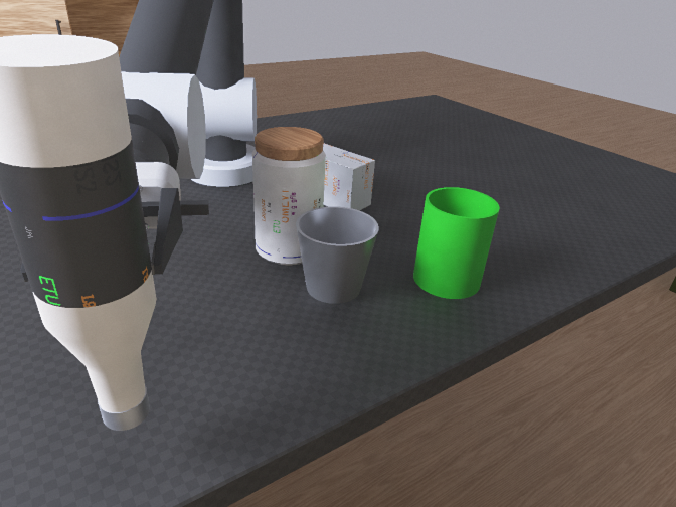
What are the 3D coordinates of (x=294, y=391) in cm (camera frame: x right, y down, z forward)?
(-3.7, 11.7, 42.1)

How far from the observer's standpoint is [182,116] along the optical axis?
41.1 cm

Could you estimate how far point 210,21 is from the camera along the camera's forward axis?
0.686m

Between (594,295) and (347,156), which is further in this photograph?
(347,156)

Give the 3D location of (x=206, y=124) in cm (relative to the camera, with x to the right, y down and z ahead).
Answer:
(-19.4, -19.1, 72.7)

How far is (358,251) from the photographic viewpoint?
0.491 metres

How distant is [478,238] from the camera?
513 mm

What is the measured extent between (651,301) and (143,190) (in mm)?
1974

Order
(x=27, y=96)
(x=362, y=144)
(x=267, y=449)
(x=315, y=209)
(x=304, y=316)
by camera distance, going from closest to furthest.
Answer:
(x=27, y=96) < (x=267, y=449) < (x=304, y=316) < (x=315, y=209) < (x=362, y=144)

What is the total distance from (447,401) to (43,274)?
1269 millimetres

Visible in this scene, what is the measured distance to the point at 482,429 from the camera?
128.6 centimetres

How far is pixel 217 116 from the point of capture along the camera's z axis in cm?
72.0

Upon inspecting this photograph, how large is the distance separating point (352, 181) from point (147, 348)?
13.88 inches

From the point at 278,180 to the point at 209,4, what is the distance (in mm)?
208

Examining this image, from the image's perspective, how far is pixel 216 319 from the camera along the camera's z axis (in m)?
0.496

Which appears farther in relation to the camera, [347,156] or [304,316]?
[347,156]

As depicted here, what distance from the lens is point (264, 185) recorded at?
1.767 feet
